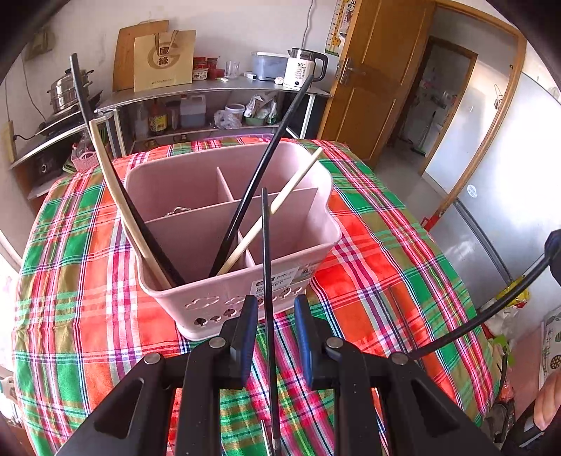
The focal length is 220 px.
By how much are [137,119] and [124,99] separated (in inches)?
11.57

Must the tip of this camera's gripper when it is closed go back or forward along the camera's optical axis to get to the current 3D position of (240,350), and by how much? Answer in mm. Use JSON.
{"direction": "back", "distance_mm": 56}

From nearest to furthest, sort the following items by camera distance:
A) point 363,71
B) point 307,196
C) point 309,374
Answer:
point 309,374 < point 307,196 < point 363,71

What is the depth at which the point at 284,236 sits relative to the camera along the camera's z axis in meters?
0.20

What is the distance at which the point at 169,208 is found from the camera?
0.17 metres

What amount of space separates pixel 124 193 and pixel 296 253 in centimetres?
11.5

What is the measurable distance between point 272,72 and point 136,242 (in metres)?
1.32

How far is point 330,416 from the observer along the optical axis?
163 mm

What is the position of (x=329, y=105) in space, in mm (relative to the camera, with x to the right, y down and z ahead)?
(303, -824, 1044)

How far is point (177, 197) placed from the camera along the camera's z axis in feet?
0.55

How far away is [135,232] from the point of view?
0.355 feet

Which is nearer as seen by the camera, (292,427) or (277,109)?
(292,427)

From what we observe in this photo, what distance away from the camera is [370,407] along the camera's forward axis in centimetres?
4.4

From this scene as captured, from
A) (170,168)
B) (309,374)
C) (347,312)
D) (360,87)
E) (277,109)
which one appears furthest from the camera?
(277,109)

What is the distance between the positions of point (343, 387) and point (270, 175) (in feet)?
0.59

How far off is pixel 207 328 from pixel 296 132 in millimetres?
1306

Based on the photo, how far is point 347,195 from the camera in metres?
0.38

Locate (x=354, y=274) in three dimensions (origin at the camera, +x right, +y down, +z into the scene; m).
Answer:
(0.100, 0.038, 0.270)

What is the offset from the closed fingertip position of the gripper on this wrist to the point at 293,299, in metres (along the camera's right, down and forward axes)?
(0.017, 0.024, 0.097)

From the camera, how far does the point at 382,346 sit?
216 mm

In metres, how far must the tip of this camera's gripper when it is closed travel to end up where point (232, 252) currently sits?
0.05

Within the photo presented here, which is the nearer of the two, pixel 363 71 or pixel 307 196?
pixel 307 196

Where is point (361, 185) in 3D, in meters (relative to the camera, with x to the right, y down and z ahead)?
(0.176, -0.128, 0.418)

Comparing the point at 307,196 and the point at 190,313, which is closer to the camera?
the point at 190,313

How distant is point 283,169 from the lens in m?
0.19

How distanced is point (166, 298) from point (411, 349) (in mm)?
280

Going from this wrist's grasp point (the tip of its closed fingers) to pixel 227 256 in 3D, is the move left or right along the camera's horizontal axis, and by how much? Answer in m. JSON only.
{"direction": "left", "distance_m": 0.039}
